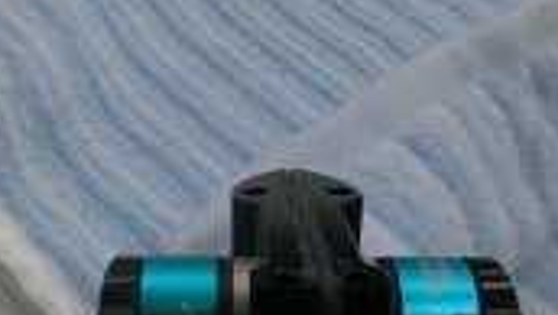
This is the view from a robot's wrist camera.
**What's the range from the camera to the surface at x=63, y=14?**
21.0 centimeters.

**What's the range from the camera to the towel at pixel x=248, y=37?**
23.4 centimeters.

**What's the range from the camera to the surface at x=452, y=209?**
16.4 centimeters.

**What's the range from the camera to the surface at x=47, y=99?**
19.2 centimeters.

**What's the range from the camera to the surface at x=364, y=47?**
24.3 centimeters.

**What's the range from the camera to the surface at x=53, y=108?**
19.1 centimeters.

